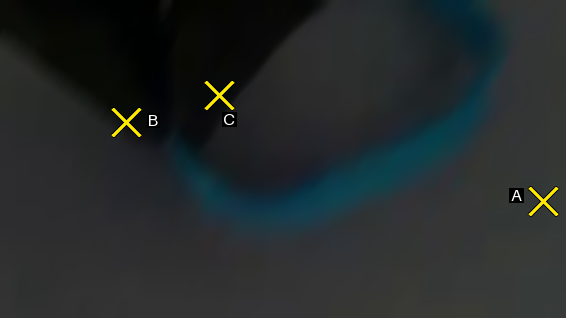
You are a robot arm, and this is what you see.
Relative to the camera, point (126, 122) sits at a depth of 9.2 centimetres.
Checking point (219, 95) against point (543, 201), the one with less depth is point (219, 95).
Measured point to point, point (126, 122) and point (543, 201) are 6.7 centimetres apart.
